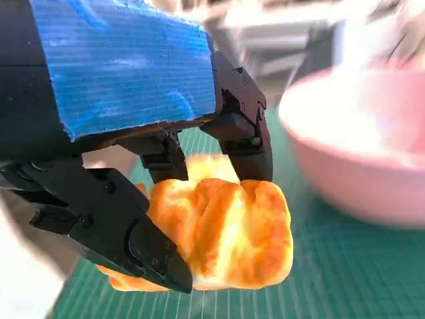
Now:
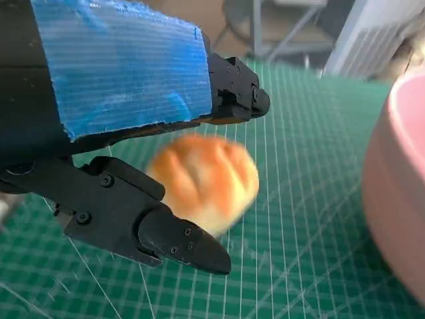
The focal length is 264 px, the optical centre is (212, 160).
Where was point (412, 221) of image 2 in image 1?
[300, 154]
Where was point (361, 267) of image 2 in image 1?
[322, 214]
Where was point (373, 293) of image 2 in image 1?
[331, 227]
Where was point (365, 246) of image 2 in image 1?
[325, 202]
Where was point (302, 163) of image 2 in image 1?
[277, 166]
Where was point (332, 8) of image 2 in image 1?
[315, 62]
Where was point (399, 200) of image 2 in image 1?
[292, 147]
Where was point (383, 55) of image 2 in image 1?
hidden
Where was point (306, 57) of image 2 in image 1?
hidden
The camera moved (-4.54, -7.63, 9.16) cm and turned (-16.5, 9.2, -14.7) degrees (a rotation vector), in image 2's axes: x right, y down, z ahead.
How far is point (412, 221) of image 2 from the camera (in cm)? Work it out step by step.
In image 1: (300, 154)
Lens distortion: small
Corrected for the turn = (300, 154) rotated by (16.5, -9.2, 14.7) degrees = (266, 95)
Shift in x = 266 - 412 = -146 px
Pixels from centre = 266 - 212 = 54 px
Depth = (focal length × move right - pixels from centre × move ahead) / shift = (264 × (-4.54) - 54 × 9.16) / (-146) = (-1198.56 - 494.64) / (-146) = -1693.2 / (-146) = 11.6 cm
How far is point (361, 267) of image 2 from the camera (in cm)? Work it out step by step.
In image 1: (322, 214)
Lens distortion: small
Corrected for the turn = (322, 214) rotated by (16.5, -9.2, 14.7) degrees = (266, 156)
Shift in y = 156 - 267 = -111 px
Pixels from centre = 156 - 160 = -4 px
Depth = (focal length × move down - pixels from centre × move ahead) / shift = (264 × (-7.63) - (-4) × 9.16) / (-111) = (-2014.32 - (-36.64)) / (-111) = -1977.68 / (-111) = 17.8 cm
